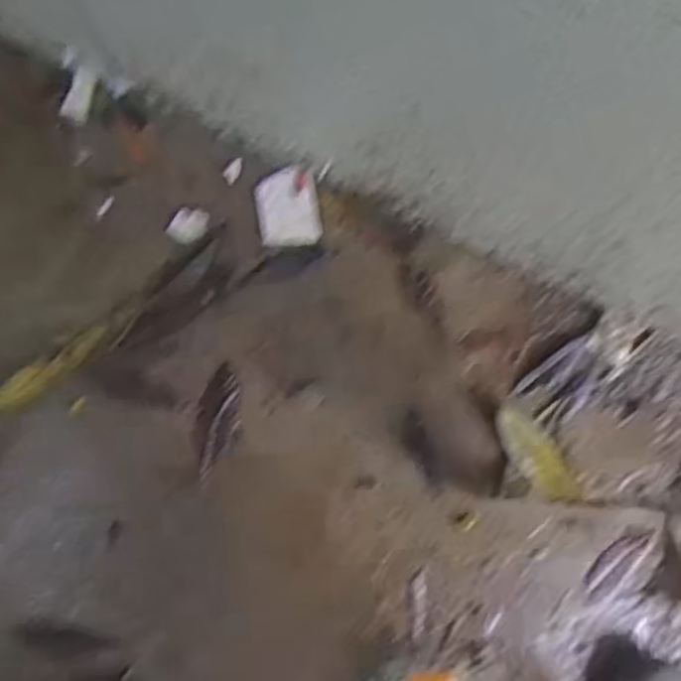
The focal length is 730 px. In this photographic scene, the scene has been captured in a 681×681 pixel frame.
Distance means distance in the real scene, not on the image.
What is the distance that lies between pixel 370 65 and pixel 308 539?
44.9cm

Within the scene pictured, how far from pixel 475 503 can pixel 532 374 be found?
0.143 metres

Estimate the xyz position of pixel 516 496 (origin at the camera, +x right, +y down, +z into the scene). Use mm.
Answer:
(177, 157, 727)

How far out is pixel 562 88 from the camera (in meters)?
0.642

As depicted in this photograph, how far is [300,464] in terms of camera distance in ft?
2.336

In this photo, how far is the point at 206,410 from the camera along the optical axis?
722mm

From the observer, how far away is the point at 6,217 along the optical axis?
2.450ft

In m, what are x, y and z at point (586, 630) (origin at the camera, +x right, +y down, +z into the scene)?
(0.252, 0.298, 0.743)

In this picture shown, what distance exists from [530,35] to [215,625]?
61.0 centimetres

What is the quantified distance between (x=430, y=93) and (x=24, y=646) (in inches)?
26.26

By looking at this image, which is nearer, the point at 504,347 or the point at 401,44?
the point at 401,44

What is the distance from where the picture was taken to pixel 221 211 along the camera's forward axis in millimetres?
723

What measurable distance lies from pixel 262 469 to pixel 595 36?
0.493 m

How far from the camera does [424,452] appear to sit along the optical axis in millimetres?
730

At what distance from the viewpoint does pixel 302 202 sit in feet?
2.371

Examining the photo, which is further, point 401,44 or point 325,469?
point 325,469

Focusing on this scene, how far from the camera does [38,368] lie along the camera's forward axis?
72.4 cm

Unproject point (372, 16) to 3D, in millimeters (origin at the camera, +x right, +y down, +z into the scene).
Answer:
(29, -287, 643)

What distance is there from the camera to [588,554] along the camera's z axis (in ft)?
2.420

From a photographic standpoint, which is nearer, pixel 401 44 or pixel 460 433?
pixel 401 44

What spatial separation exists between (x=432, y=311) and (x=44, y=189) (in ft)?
1.411
